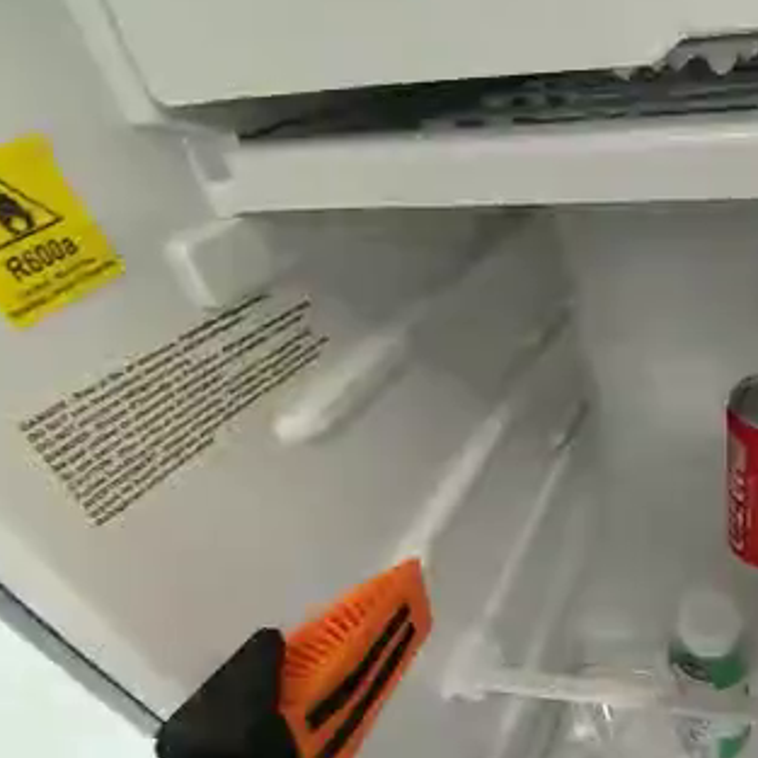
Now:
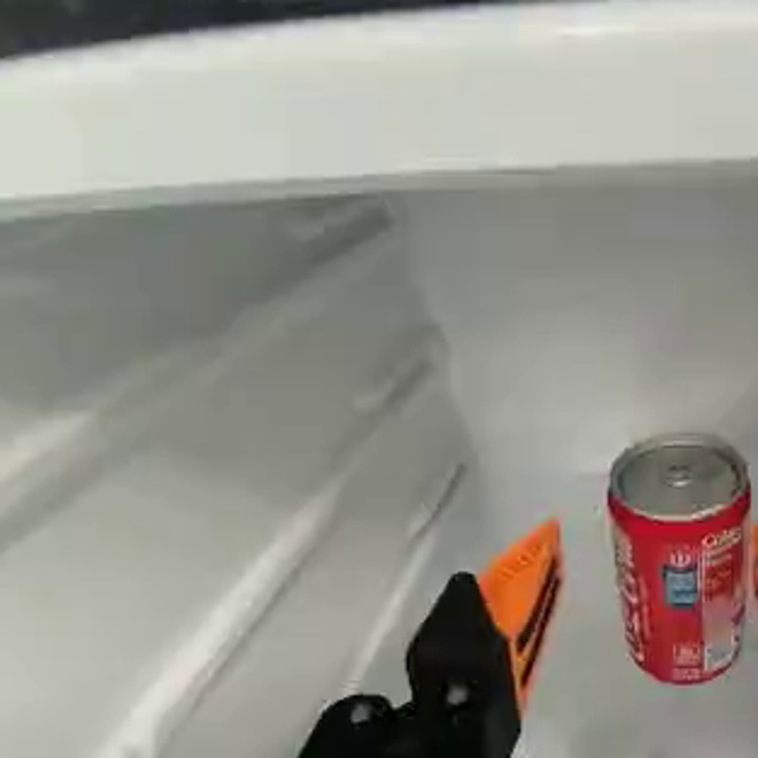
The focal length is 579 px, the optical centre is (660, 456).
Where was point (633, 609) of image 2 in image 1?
[739, 505]
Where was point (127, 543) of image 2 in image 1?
[410, 422]
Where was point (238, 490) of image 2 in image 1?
[461, 395]
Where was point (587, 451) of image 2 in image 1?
[691, 391]
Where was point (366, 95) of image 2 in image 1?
[685, 163]
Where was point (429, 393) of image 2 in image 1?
[568, 335]
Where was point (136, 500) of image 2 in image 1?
[415, 393]
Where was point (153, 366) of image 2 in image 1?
[425, 302]
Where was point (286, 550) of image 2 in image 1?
[486, 444]
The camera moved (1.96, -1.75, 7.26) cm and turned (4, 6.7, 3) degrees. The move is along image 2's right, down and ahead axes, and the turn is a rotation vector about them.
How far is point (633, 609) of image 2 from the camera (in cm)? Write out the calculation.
In image 1: (739, 505)
Lens distortion: small
Corrected for the turn = (739, 505) rotated by (-4, -6.7, -3) degrees = (675, 543)
Parallax in y = 543 - 609 = -66 px
Pixels from centre = 543 - 456 = 87 px
Depth = (focal length * move down - pixels from centre * move ahead) / parallax = (579 * (-1.75) - 87 * 7.26) / (-66) = (-1013.25 - 631.62) / (-66) = -1644.87 / (-66) = 24.9 cm
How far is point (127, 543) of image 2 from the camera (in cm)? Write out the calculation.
In image 1: (410, 422)
Lens distortion: too large to triangulate
Depth by eye: about 17.2 cm
